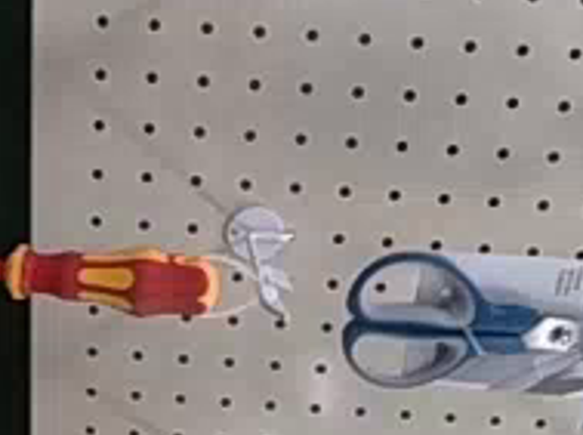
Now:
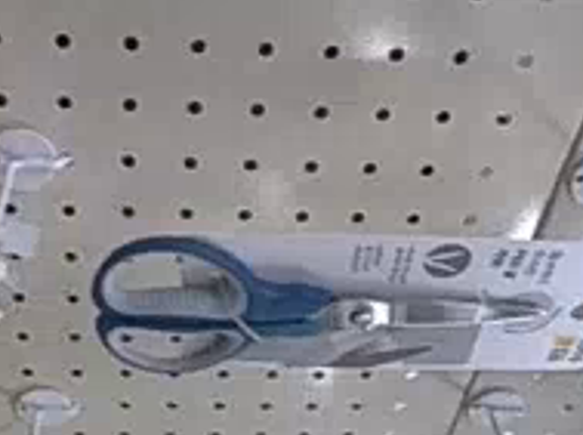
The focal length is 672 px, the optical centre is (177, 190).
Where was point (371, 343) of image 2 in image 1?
[567, 369]
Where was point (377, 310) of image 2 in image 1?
[578, 330]
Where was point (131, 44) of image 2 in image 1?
[350, 144]
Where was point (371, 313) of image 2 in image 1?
[573, 333]
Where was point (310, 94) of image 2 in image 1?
[485, 187]
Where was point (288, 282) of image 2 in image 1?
[502, 302]
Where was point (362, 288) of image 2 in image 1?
[564, 310]
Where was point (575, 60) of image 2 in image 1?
out of view
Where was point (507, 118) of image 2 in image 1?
out of view
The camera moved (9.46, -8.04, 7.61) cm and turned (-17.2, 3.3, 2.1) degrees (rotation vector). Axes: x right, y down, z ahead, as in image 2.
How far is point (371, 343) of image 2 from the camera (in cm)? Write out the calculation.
In image 1: (567, 369)
Lens distortion: small
With the camera's turn undone = (567, 369) rotated by (17.2, -3.3, -2.1) degrees = (509, 148)
Disparity in y = 148 − 343 = -195 px
Pixels from centre = 148 − 190 = -42 px
Depth = (focal length × move down − pixels from centre × move ahead) / disparity = (672 × (-8.04) − (-42) × 7.61) / (-195) = (-5402.88 − (-319.62)) / (-195) = -5083.26 / (-195) = 26.1 cm
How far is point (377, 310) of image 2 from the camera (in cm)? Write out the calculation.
In image 1: (578, 330)
Lens distortion: small
With the camera's turn undone = (578, 330) rotated by (17.2, -3.3, -2.1) degrees = (523, 111)
Disparity in y = 111 − 310 = -199 px
Pixels from centre = 111 − 190 = -79 px
Depth = (focal length × move down − pixels from centre × move ahead) / disparity = (672 × (-8.04) − (-79) × 7.61) / (-199) = (-5402.88 − (-601.19)) / (-199) = -4801.69 / (-199) = 24.1 cm
